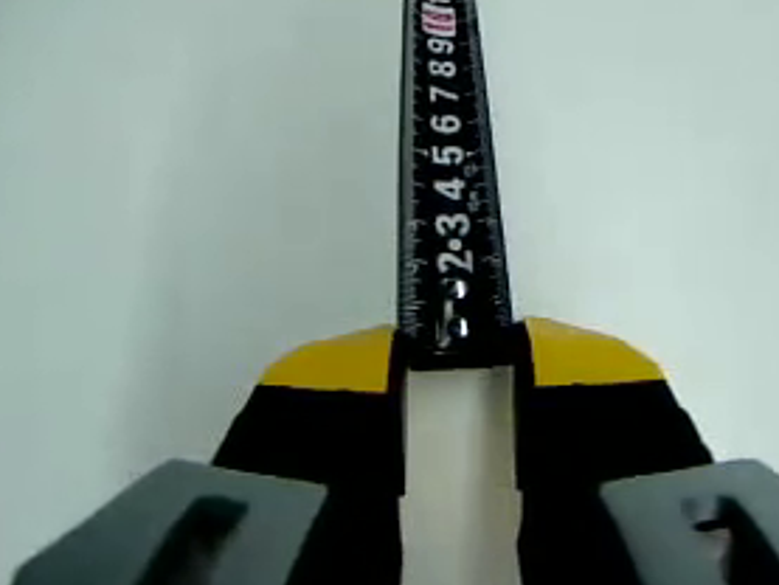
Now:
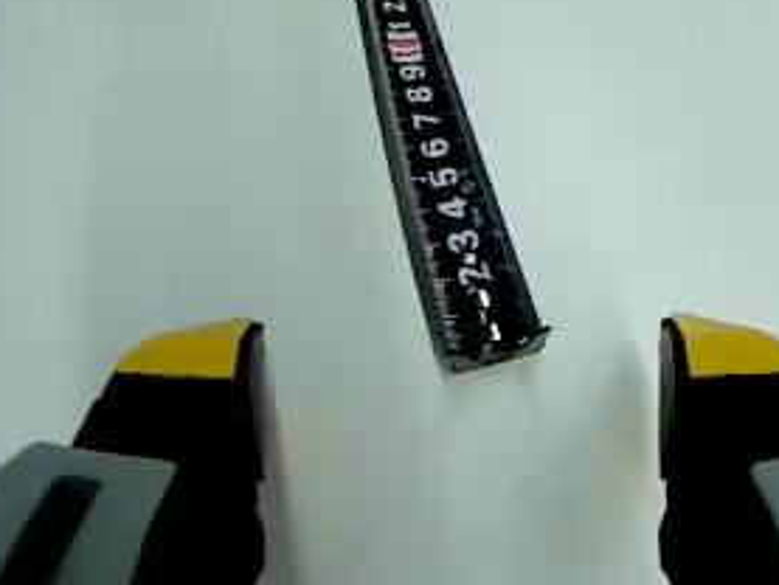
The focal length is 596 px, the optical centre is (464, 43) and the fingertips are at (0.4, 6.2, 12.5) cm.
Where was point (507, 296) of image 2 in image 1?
[485, 291]
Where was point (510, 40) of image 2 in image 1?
[563, 34]
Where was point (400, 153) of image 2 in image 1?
[409, 123]
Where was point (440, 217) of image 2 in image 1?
[433, 196]
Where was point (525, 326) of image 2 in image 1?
[496, 324]
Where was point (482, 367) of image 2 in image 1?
[447, 362]
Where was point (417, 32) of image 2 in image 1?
[455, 8]
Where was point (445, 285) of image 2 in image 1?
[419, 267]
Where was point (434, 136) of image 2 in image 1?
[448, 112]
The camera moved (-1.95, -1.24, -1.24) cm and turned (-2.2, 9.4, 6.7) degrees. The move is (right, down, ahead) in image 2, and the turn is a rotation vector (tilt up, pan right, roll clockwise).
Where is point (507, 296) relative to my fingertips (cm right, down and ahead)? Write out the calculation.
In image 1: (485, 291)
Lens distortion: significant, but it mostly cancels in the depth
With the camera's turn undone = (485, 291) rotated by (2.2, -9.4, -6.7) degrees = (415, 267)
Shift in x = 415 - 507 = -92 px
Pixels from centre = 415 - 464 = -49 px
Depth = (focal length × move right - pixels from centre × move ahead) / shift = (596 × (-1.95) - (-49) × (-1.24)) / (-92) = (-1162.2 - 60.76) / (-92) = -1222.96 / (-92) = 13.3 cm
Right of the camera ≈ 1.0 cm
Down from the camera ≈ 6.0 cm
From the fingertips = (right, down, depth) - fingertips = (1.0, 6.0, 13.3) - (0.4, 6.2, 12.5) = (0.6, -0.2, 0.8) cm
If I closed now, would that point be between the fingertips? maybe
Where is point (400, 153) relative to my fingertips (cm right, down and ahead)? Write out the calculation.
In image 1: (409, 123)
Lens distortion: small
With the camera's turn undone = (409, 123) rotated by (2.2, -9.4, -6.7) degrees = (317, 114)
Shift in x = 317 - 400 = -83 px
Pixels from centre = 317 - 464 = -147 px
Depth = (focal length × move right - pixels from centre × move ahead) / shift = (596 × (-1.95) - (-147) × (-1.24)) / (-83) = (-1162.2 - 182.28) / (-83) = -1344.48 / (-83) = 16.2 cm
Right of the camera = (x - centre x) × depth / focal length = (400 - 464) × 16.2 / 596 = -1.7 cm
Down from the camera = (y - centre y) × depth / focal length = (153 - 43) × 16.2 / 596 = 3.0 cm
From the fingertips = (right, down, depth) - fingertips = (-1.7, 3.0, 16.2) - (0.4, 6.2, 12.5) = (-2.1, -3.2, 3.7) cm
If I closed now, would that point be between the fingertips? no
